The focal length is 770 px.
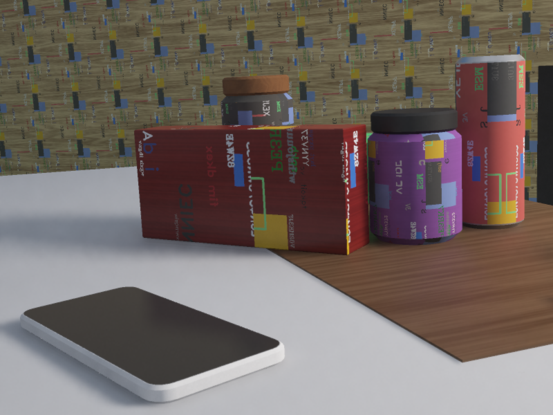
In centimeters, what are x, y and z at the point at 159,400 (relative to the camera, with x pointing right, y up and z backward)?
(-4.8, -7.9, -31.5)

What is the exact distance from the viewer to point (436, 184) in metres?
0.550

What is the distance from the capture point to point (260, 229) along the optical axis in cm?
57.6

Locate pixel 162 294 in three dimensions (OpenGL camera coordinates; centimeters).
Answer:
(-7.1, -5.4, -47.5)

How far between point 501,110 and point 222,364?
0.345 meters

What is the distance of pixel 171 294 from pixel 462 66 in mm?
290

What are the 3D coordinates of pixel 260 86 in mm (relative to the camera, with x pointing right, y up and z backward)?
(-13, 97, -615)

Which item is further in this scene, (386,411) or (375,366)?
(375,366)

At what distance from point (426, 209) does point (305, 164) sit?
0.305 feet

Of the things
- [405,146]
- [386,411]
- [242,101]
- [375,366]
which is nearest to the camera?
[386,411]

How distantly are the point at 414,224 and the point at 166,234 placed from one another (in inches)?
7.93

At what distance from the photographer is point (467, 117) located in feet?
1.947

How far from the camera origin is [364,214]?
56.5cm

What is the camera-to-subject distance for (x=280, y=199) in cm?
56.2

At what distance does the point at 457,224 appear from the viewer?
1.862 ft

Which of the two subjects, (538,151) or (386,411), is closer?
(386,411)

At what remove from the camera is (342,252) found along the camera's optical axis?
1.784 feet

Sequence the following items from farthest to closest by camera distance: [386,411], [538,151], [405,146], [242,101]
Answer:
[538,151] → [242,101] → [405,146] → [386,411]

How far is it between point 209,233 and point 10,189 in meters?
0.470

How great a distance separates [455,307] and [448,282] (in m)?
0.049

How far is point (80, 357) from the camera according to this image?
36.3 centimetres

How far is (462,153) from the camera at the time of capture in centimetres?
60.3
